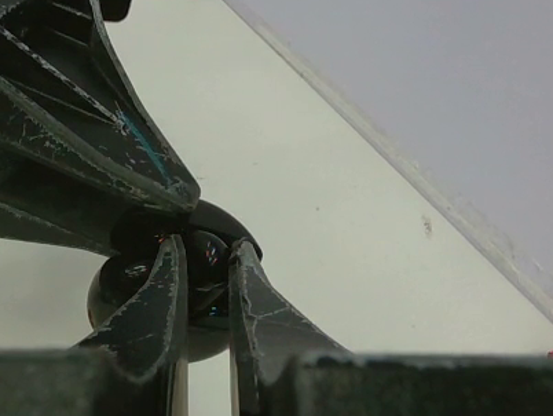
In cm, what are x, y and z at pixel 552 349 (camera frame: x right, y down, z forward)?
(24.0, 12.3, 49.8)

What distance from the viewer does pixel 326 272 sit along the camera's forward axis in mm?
448

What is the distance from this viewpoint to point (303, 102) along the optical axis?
0.63 m

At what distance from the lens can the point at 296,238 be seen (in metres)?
0.46

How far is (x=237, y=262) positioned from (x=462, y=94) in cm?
47.2

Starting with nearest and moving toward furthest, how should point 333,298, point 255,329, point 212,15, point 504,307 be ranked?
point 255,329
point 333,298
point 504,307
point 212,15

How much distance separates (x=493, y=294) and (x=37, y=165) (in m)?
0.46

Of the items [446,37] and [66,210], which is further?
[446,37]

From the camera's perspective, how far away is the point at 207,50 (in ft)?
2.07

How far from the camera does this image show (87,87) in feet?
0.54

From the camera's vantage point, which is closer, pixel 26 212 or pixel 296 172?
pixel 26 212

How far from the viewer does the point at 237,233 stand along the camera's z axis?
0.16 metres

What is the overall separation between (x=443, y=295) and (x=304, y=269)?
5.32 inches

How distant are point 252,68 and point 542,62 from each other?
12.02 inches

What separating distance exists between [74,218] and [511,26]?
45.8 centimetres

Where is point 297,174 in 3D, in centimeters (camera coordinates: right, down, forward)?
(2.0, -3.3, 52.8)

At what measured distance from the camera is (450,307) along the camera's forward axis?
48.0 centimetres

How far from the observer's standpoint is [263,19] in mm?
708

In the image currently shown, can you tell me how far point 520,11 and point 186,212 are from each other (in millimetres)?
441

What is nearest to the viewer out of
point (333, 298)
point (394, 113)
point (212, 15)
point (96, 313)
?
point (96, 313)

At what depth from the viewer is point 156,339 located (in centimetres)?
8.1

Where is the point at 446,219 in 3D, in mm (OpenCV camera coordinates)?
(174, 12, 576)

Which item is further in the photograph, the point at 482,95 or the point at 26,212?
the point at 482,95
